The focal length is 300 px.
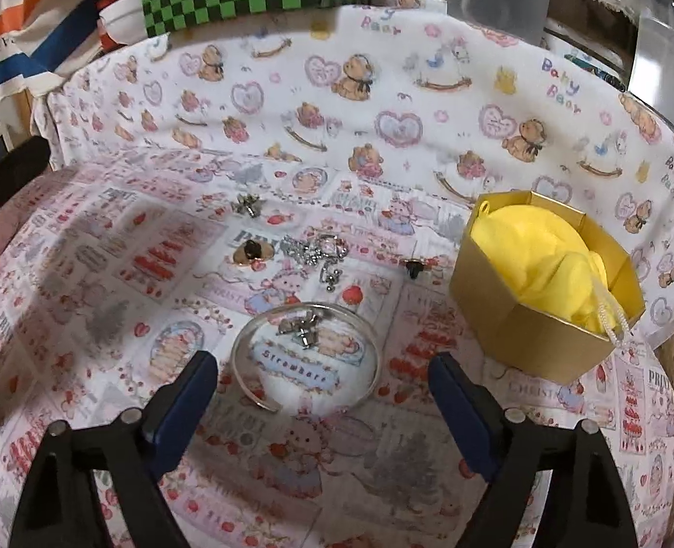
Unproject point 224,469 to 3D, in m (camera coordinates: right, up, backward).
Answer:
(-0.044, -0.079, -0.094)

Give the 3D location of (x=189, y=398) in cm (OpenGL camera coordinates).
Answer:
(-4.5, -3.9, -7.8)

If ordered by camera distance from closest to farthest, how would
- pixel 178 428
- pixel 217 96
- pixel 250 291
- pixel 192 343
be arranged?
pixel 178 428, pixel 192 343, pixel 250 291, pixel 217 96

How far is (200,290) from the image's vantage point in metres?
0.15

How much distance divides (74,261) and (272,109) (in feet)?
0.67

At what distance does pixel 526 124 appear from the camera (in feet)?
0.50

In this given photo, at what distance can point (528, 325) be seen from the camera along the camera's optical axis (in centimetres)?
10.7

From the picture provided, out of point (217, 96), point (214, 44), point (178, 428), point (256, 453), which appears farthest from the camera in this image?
point (217, 96)

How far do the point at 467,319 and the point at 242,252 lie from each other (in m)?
0.14

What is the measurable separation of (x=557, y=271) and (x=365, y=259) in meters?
0.11

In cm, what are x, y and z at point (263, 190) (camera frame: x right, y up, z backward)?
(-5.7, 6.5, -21.9)

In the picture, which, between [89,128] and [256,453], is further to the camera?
[89,128]

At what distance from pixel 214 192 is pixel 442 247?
17.8 cm

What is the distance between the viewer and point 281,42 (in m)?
0.17

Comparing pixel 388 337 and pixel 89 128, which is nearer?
pixel 388 337

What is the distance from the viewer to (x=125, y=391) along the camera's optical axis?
0.352 feet

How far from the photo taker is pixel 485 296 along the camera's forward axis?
0.420 feet

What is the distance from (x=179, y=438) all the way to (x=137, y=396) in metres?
0.06

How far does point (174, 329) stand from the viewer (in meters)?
0.14

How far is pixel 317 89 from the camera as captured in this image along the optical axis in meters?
0.19

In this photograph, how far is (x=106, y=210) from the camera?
19.7 centimetres

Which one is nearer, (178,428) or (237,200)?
(178,428)

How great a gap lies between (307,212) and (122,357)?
15.0cm
